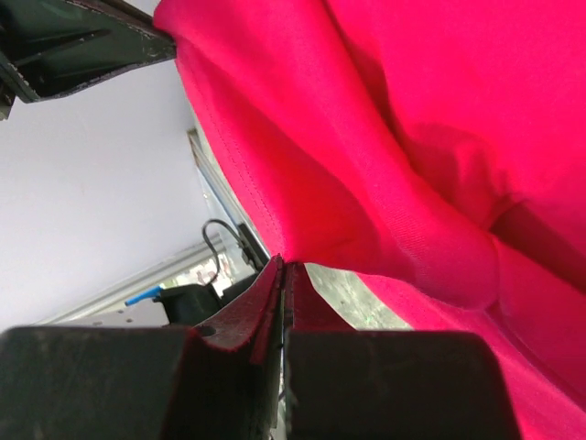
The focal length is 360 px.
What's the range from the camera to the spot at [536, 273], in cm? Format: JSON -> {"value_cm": 9.2}
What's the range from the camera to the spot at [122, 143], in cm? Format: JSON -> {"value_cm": 53.4}
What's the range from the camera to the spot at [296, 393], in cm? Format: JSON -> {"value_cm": 3.0}
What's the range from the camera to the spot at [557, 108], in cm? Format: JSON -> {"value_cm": 8.1}
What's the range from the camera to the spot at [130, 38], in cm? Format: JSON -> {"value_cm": 19.6}
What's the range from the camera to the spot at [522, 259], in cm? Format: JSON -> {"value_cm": 9.4}
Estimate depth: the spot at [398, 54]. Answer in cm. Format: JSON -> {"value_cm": 11.0}
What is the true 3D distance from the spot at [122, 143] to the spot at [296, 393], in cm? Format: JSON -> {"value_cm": 58.3}
